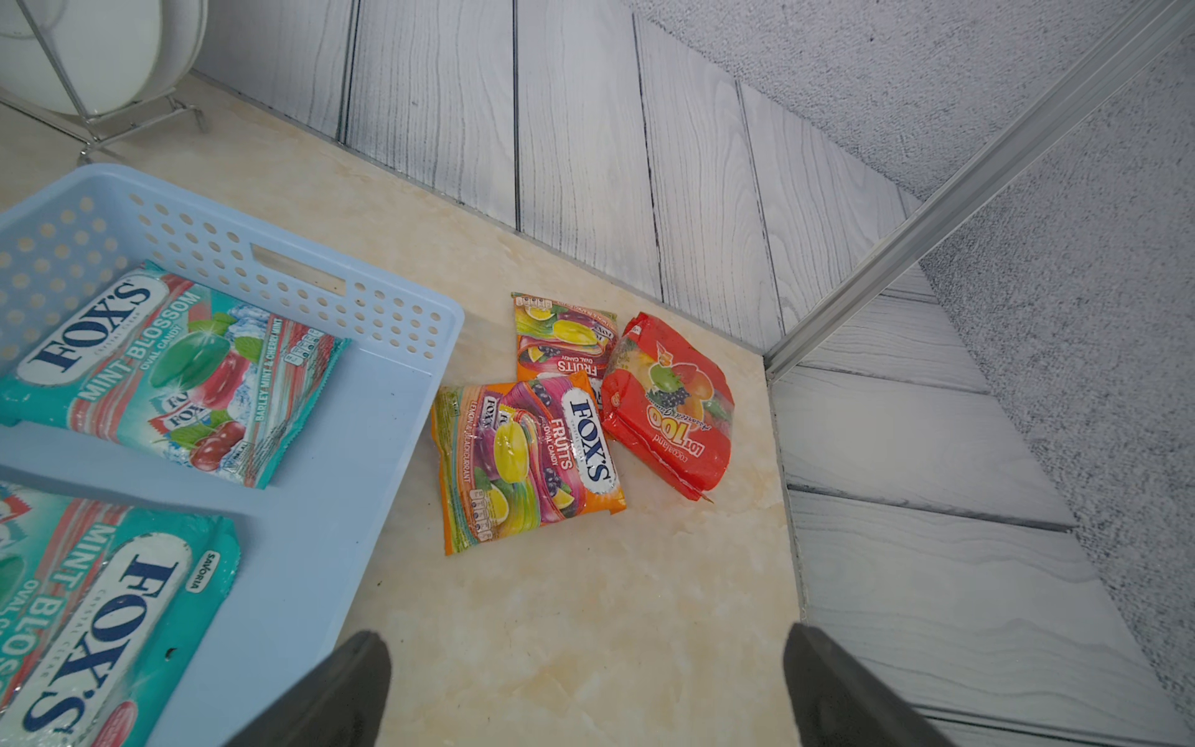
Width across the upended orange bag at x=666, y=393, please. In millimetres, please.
About 147 mm

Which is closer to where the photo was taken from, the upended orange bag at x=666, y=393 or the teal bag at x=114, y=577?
The teal bag

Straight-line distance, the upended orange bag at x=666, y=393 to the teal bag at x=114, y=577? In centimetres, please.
About 39.5 cm

